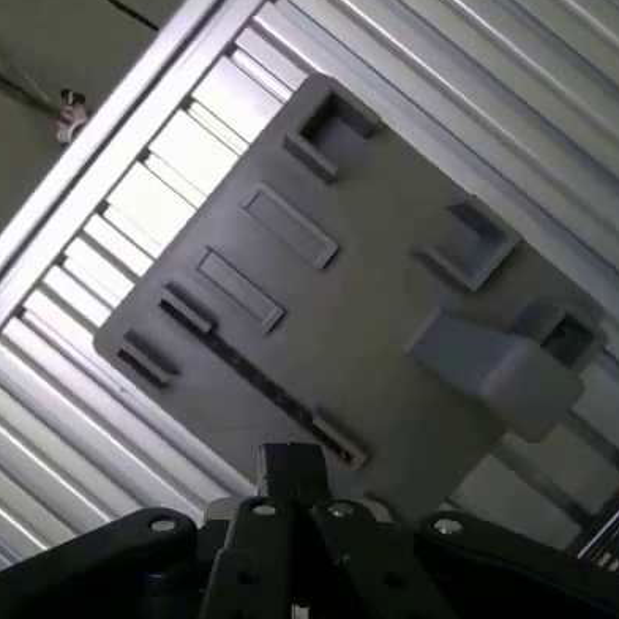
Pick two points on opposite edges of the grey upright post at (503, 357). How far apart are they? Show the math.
Physical span ≈ 2.8 cm
Edge pixels: (474, 398), (520, 334)
Span in pixels = √((520 - 474)² + (398 - 334)²) = 79 px
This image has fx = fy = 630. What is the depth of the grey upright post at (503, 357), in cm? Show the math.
Depth = focal length × physical span / span in pixels = 630 × 2.8 / 79 = 22.3 cm
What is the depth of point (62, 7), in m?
1.164
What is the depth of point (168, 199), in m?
0.366
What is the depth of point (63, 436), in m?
0.374
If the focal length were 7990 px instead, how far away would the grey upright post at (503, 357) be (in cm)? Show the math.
Depth = focal length × physical span / span in pixels = 7990 × 2.8 / 79 = 283.2 cm
